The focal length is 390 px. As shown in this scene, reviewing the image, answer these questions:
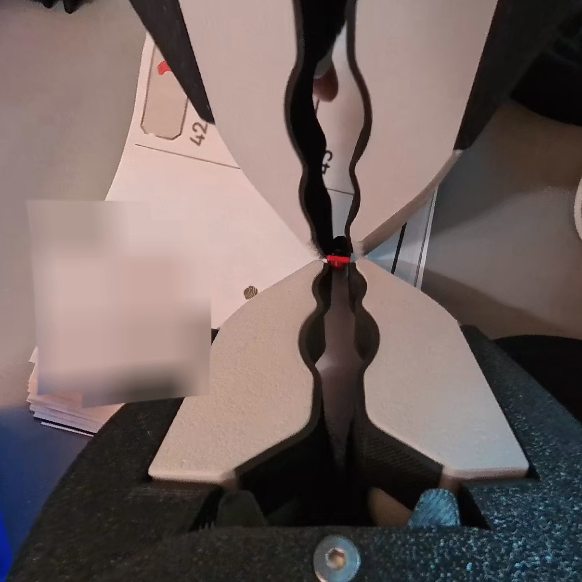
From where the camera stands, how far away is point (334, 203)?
0.15 meters

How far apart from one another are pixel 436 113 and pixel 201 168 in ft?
0.35

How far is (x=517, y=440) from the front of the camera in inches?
2.51

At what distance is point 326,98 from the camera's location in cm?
14.5

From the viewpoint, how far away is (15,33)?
0.650 feet

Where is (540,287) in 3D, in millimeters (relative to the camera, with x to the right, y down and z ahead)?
(94, -1, 133)

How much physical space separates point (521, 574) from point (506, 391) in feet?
0.12

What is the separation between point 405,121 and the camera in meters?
0.09

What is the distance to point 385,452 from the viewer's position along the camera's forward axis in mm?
67

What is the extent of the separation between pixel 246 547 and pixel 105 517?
0.02 m

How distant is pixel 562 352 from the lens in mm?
116

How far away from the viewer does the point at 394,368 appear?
0.08 metres

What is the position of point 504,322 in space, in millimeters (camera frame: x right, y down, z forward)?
(79, 12, 132)

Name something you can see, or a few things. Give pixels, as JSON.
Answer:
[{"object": "open instruction booklet", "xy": [196, 223]}]

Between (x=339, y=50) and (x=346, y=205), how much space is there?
0.225 ft
